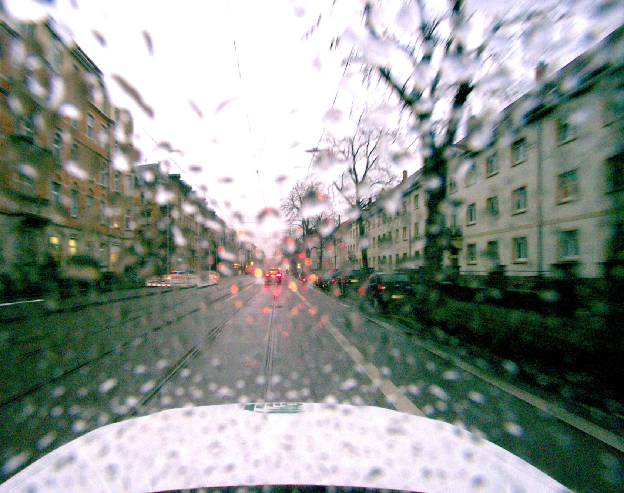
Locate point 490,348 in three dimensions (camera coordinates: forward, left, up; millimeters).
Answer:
(7064, -3282, -1898)

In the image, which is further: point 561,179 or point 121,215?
point 121,215

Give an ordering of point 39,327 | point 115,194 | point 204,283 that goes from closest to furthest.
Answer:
point 39,327, point 204,283, point 115,194

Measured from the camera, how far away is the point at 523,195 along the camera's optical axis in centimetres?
2391

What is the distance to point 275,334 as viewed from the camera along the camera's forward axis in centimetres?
862

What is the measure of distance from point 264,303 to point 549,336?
11.8 meters

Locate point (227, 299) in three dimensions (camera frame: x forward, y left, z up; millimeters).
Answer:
(18197, 4460, -2743)

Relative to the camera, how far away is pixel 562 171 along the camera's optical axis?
20680 millimetres

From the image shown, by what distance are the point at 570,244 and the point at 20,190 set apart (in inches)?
1295

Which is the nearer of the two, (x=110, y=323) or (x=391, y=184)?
(x=110, y=323)

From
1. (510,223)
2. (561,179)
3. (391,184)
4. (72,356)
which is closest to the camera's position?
(72,356)

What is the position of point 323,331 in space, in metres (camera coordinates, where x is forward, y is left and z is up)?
(9.14, -0.25, -2.14)

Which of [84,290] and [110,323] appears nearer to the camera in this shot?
[110,323]

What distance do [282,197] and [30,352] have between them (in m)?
47.3

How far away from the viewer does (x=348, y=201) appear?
71.9 ft

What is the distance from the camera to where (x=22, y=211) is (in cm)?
2075

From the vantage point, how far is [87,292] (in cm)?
1961

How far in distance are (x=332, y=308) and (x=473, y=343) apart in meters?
8.05

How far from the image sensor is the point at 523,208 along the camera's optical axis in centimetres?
2370

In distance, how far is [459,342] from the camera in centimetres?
782

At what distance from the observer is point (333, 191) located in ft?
79.8

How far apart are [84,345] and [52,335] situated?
1989mm

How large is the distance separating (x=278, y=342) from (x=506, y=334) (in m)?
4.22
